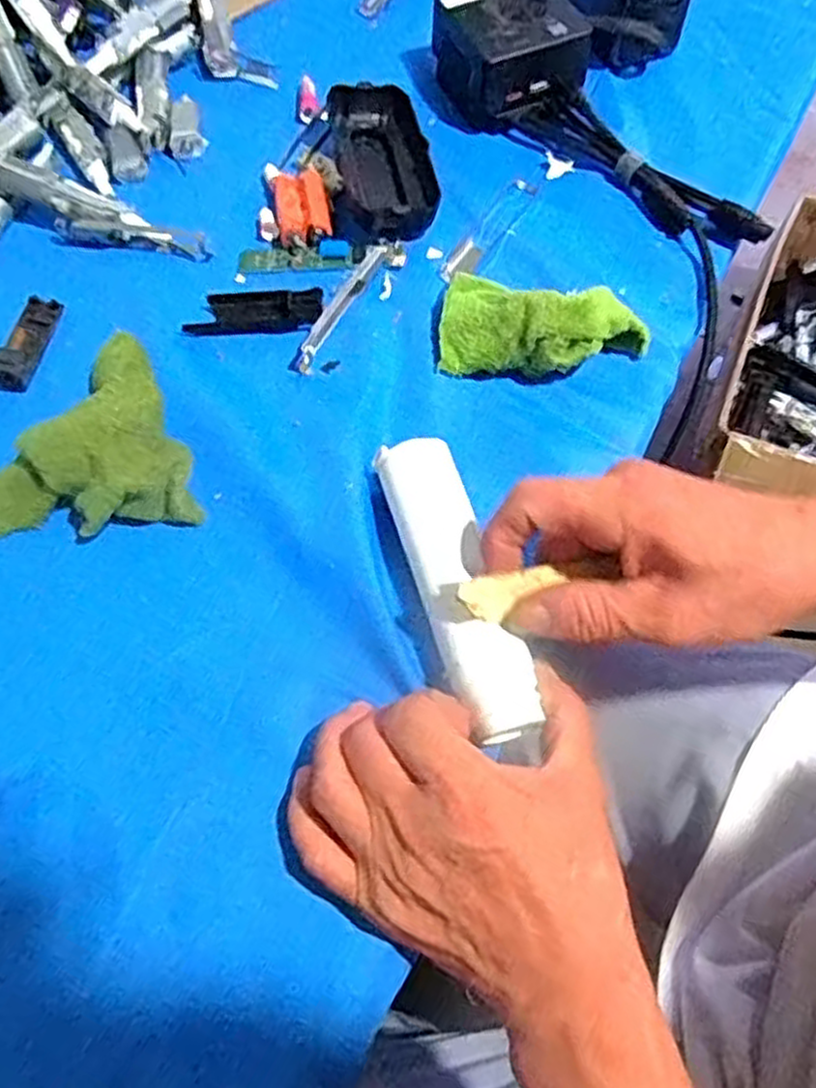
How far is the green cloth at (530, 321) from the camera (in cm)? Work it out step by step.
Edge pixels: (438, 322), (649, 344)
Real size ~ 11.0 cm
Apparent size = sqrt((649 - 438)**2 + (344 - 322)**2) = 212 px
Focal length ~ 760 px
Distance from the camera = focal length * real size / apparent size = 760 * 11.0 / 212 = 39.4 cm
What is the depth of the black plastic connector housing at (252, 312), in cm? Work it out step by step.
Edge pixels: (182, 325), (319, 317)
Real size ~ 7.5 cm
Apparent size = sqrt((319 - 182)**2 + (325 - 317)**2) = 137 px
Distance from the camera = focal length * real size / apparent size = 760 * 7.5 / 137 = 41.6 cm
